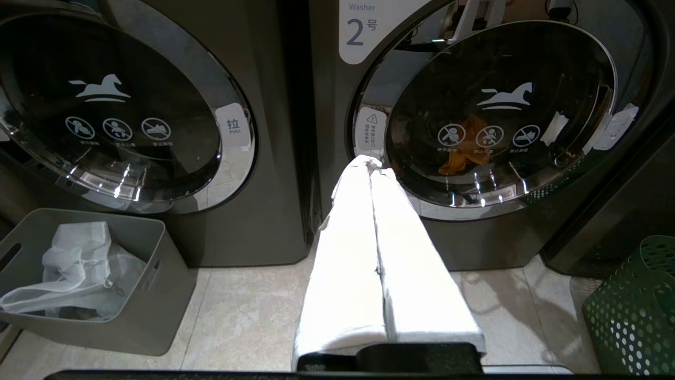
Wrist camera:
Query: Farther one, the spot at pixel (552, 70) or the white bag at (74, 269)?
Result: the white bag at (74, 269)
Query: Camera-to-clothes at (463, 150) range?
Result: around 72.9 centimetres
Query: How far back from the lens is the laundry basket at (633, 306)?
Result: around 80.9 centimetres
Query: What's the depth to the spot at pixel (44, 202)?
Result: around 88.2 centimetres
